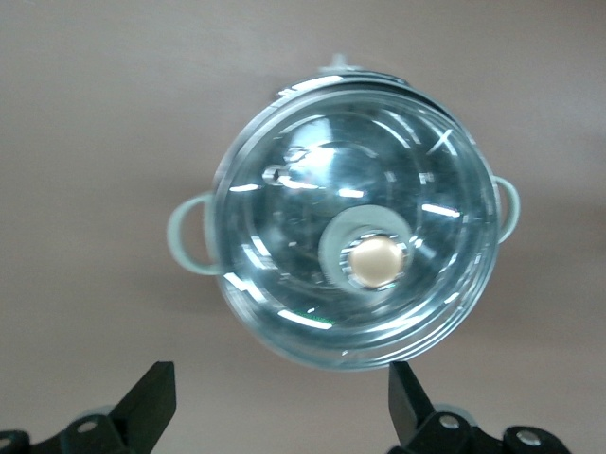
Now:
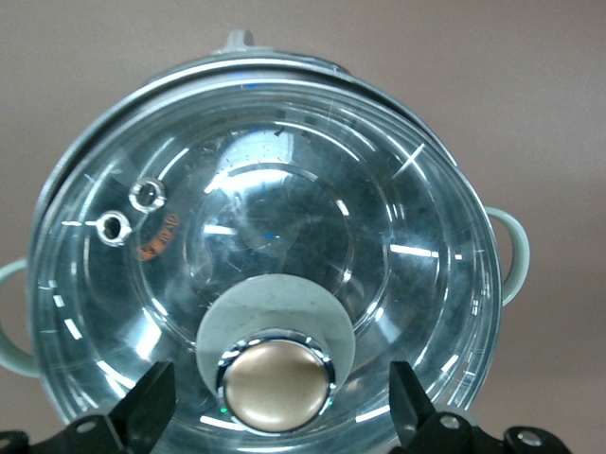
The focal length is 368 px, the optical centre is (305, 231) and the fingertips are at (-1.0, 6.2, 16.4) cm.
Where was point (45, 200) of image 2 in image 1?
[233, 153]
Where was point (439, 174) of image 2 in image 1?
[462, 149]
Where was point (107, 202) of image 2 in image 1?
[268, 157]
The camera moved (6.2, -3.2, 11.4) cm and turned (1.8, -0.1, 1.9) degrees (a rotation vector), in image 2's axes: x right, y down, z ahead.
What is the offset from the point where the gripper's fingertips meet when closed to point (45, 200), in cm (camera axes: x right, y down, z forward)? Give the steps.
Same point in image 1: (233, 153)
Lens distortion: small
Without the rotation = (233, 153) rotated by (-1.8, 0.1, -1.9) degrees = (232, 167)
Parallax in x = 232 − 45 = 187 px
Pixels from centre = 232 − 305 = -73 px
Depth = (focal length × move right − pixels from centre × move ahead) ÷ parallax = (368 × 6.2 − (-73) × 11.4) ÷ 187 = (2281.6 − (-832.2)) ÷ 187 = 3113.8 ÷ 187 = 16.7 cm
Right of the camera ≈ -12.0 cm
Down from the camera ≈ -1.4 cm
From the fingertips = (right, down, depth) − fingertips = (-12.0, -1.4, 16.7) − (-1.0, 6.2, 16.4) = (-11.0, -7.6, 0.3) cm
Is that point where the fingertips would close? no
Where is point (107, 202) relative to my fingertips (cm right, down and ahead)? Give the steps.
Same point in image 1: (268, 157)
Lens distortion: small
Without the rotation = (268, 157) rotated by (-1.8, 0.1, -1.9) degrees = (267, 170)
Parallax in x = 267 − 107 = 160 px
Pixels from centre = 267 − 305 = -38 px
Depth = (focal length × move right − pixels from centre × move ahead) ÷ parallax = (368 × 6.2 − (-38) × 11.4) ÷ 160 = (2281.6 − (-433.2)) ÷ 160 = 2714.8 ÷ 160 = 17.0 cm
Right of the camera = (x − centre x) × depth ÷ focal length = (107 − 305) × 17.0 ÷ 368 = -9.1 cm
Down from the camera = (y − centre y) × depth ÷ focal length = (202 − 231) × 17.0 ÷ 368 = -1.3 cm
From the fingertips = (right, down, depth) − fingertips = (-9.1, -1.3, 17.0) − (-1.0, 6.2, 16.4) = (-8.1, -7.5, 0.6) cm
Is that point where the fingertips would close? no
